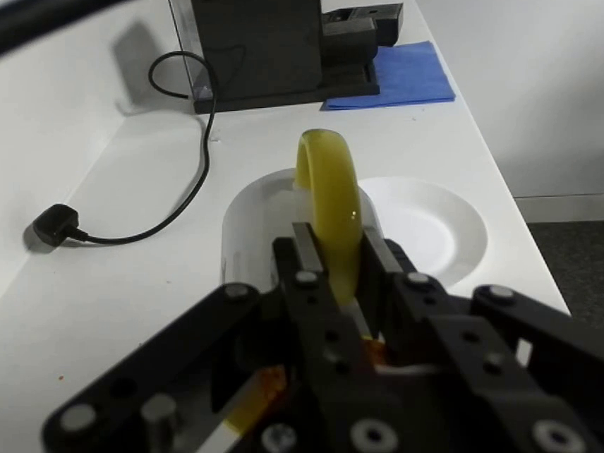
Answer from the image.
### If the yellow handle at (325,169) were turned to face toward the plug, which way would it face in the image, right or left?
left

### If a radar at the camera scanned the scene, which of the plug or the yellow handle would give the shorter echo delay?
the yellow handle

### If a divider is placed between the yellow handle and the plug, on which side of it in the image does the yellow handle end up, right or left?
right

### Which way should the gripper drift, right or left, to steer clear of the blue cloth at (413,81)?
left

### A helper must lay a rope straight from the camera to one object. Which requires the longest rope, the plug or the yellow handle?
the plug

